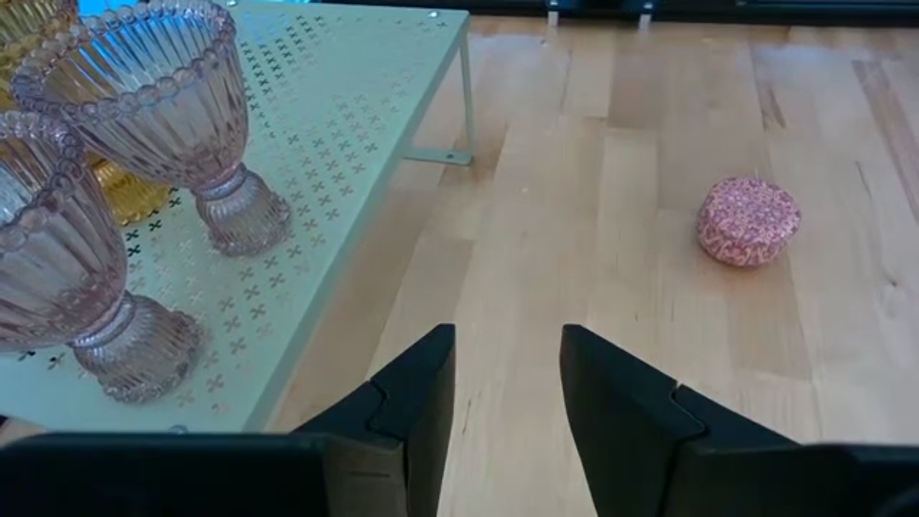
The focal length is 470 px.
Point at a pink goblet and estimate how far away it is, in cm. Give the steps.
Location: (161, 134)
Edges: (137, 172), (233, 40)
Apparent size = sqrt((233 - 137)**2 + (172 - 40)**2) = 163 px
True size ~ 5.6 cm
Depth = focal length * true size / apparent size = 470 * 5.6 / 163 = 16.1 cm
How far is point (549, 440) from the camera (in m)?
0.285
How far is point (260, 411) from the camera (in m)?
0.174
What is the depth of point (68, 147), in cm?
12.7
